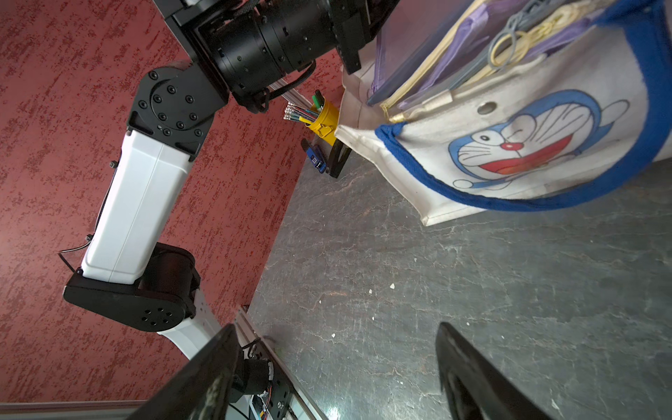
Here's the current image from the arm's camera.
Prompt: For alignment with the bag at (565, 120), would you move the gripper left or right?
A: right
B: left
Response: A

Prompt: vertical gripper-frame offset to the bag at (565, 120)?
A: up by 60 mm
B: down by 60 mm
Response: A

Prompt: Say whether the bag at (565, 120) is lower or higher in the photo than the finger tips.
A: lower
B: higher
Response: B

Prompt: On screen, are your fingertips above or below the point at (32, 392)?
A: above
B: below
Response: A

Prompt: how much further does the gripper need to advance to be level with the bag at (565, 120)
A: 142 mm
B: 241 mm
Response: A

